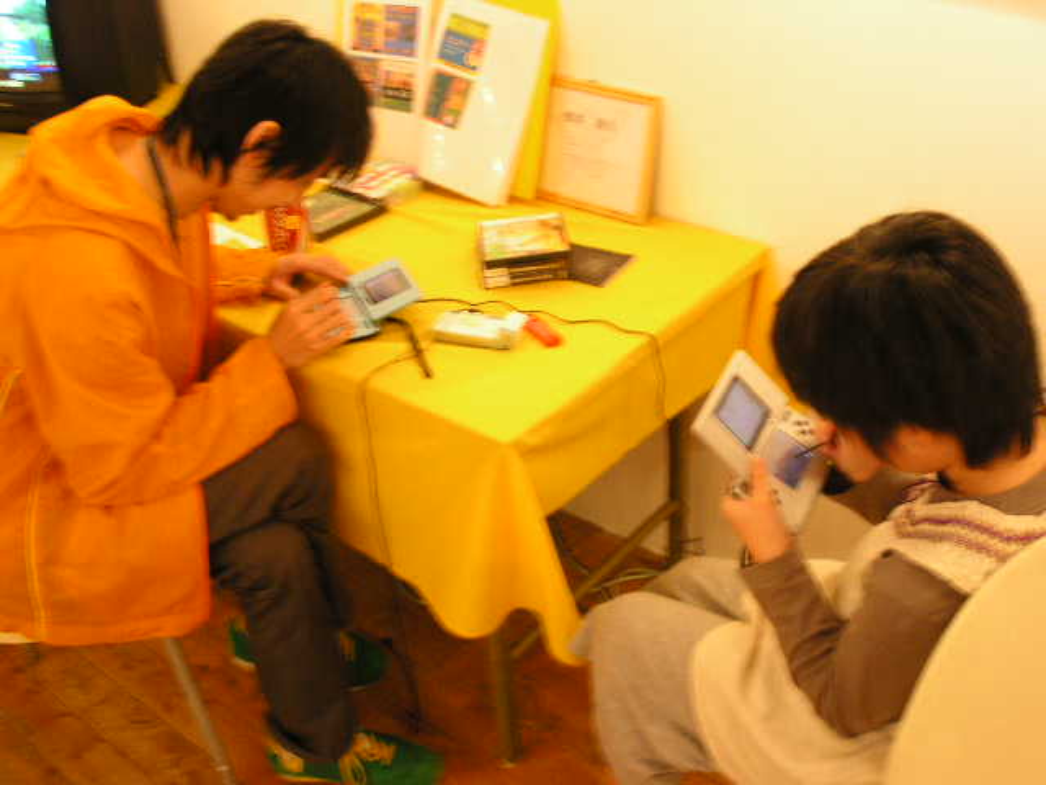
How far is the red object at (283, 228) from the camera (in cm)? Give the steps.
Edges: (286, 206), (286, 253)
Actual size ~ 7.3 cm
Apparent size = 253 - 206 = 47 px
Focal length ~ 1150 px
Depth = focal length * actual size / apparent size = 1150 * 7.3 / 47 = 178.6 cm
